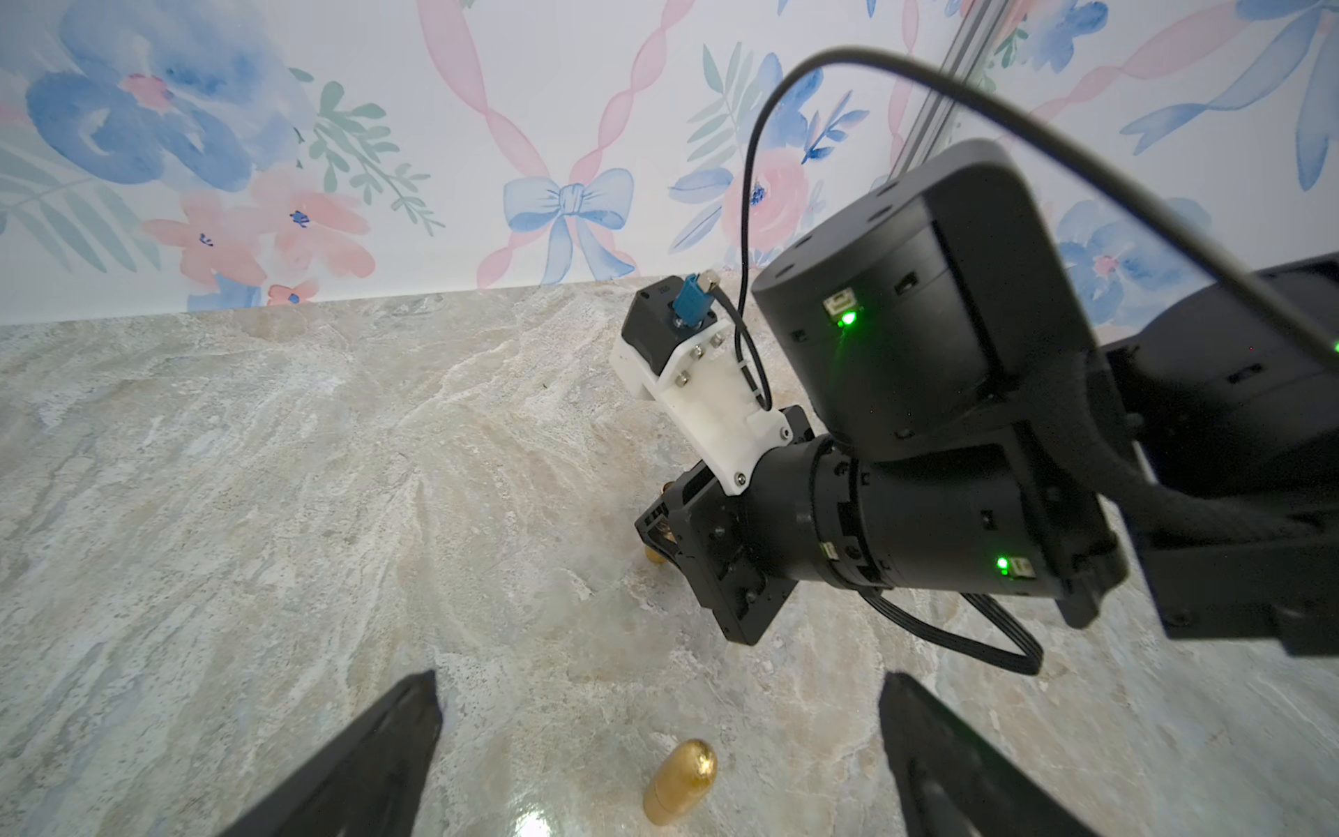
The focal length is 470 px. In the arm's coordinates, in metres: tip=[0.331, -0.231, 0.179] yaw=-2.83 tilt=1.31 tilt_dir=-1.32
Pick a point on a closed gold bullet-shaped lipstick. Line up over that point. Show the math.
Closed gold bullet-shaped lipstick: pixel (681, 782)
Where the gripper would land: below the picture
Offset right in the picture ≈ 0.030 m
Offset up in the picture ≈ 0.010 m
Picture right, in the arm's axes = (cos(yaw), sin(yaw)) = (cos(-2.83), sin(-2.83)) = (-0.952, -0.307)
Picture up, in the arm's axes = (-sin(yaw), cos(yaw)) = (0.307, -0.952)
Move = offset right × picture right + offset up × picture up = 0.030 × (-0.952, -0.307) + 0.010 × (0.307, -0.952) = (-0.025, -0.019) m
Goal = tip + move = (0.331, -0.231) + (-0.025, -0.019) = (0.306, -0.250) m
Distance to move = √((-0.025)² + (-0.019)²) = 0.031 m
Lined up before moving (within 0.02 m)? 0.031 ≥ 0.02, so no
